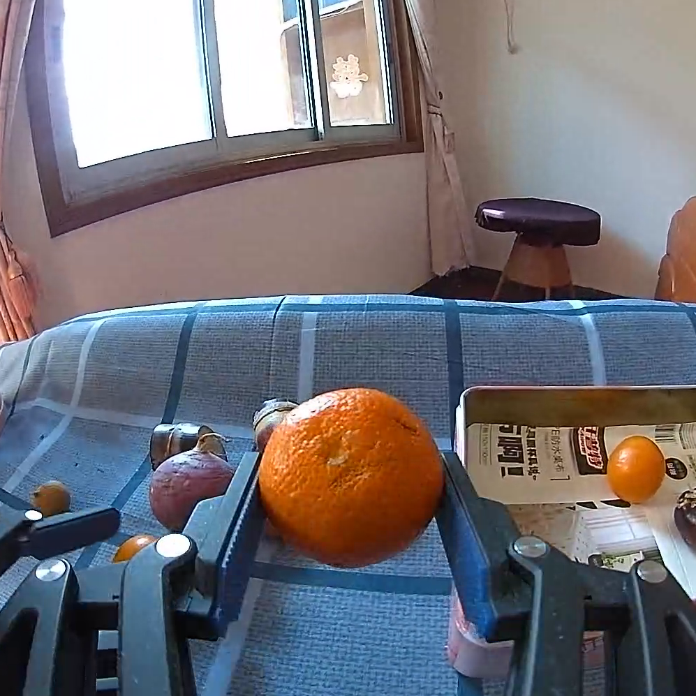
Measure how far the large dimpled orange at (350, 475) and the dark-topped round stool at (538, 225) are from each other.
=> My estimate is 185 cm.
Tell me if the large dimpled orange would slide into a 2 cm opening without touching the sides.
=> No.
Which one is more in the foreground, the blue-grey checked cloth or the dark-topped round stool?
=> Looks like the blue-grey checked cloth.
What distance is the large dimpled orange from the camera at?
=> About 9 cm.
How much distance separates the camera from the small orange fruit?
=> 19 cm from the camera.
